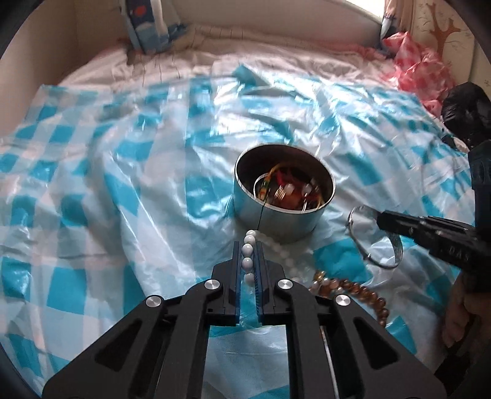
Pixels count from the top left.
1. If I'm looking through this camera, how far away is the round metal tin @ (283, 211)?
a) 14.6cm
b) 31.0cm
a
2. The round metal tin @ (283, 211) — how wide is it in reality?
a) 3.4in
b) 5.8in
a
